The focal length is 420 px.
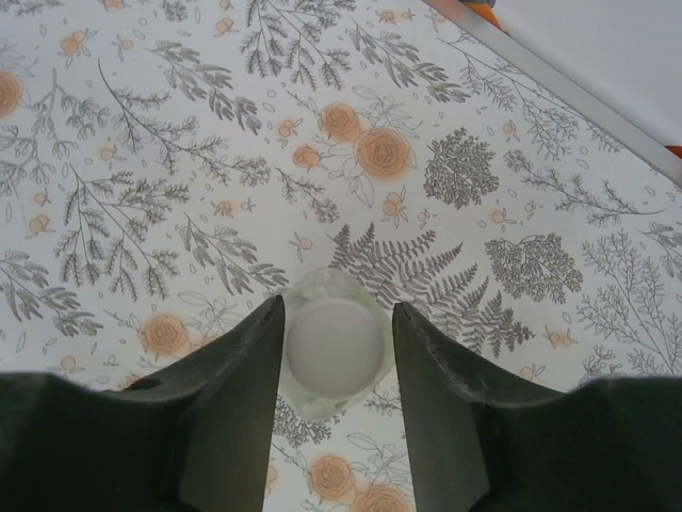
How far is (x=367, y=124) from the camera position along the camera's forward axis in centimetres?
32.1

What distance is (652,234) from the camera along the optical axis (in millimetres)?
319

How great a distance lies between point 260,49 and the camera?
1.072 feet

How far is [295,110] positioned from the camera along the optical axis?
0.319 metres

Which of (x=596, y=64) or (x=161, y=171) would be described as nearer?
(x=161, y=171)

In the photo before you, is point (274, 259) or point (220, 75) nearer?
point (274, 259)

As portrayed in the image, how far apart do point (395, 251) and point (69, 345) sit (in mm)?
233

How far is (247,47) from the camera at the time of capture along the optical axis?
0.326 m

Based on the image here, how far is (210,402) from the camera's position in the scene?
0.223 feet

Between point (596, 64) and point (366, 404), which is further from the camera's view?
point (596, 64)

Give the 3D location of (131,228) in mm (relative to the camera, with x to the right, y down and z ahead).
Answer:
(-151, -18, 297)

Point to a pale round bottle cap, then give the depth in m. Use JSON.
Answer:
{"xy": [334, 347], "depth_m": 0.153}

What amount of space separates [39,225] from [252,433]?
0.924ft

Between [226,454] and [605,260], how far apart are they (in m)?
0.323

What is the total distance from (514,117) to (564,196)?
7.3 cm

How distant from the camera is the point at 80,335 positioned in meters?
0.283

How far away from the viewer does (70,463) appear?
0.128 feet

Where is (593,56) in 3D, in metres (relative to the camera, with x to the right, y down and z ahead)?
(0.200, -0.159, 0.333)
